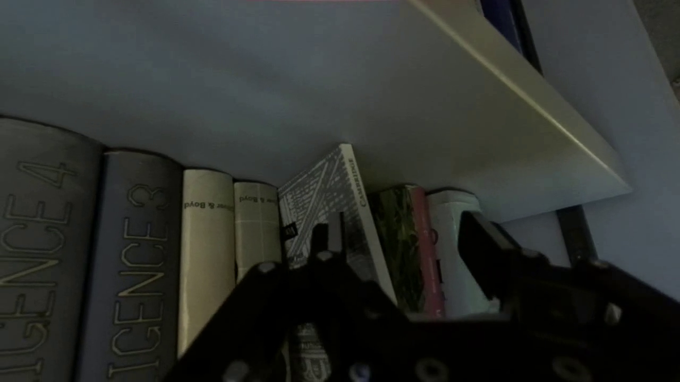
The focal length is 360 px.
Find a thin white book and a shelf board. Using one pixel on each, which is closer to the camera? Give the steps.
Thin white book: at (209, 259), depth ~ 17.7 cm
Shelf board: at (232, 85), depth ~ 12.7 cm
Compare the depths: 12.7 < 17.7
Closer to the camera: shelf board
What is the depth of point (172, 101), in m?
0.135
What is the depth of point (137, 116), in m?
0.145
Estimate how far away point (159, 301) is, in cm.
15.6
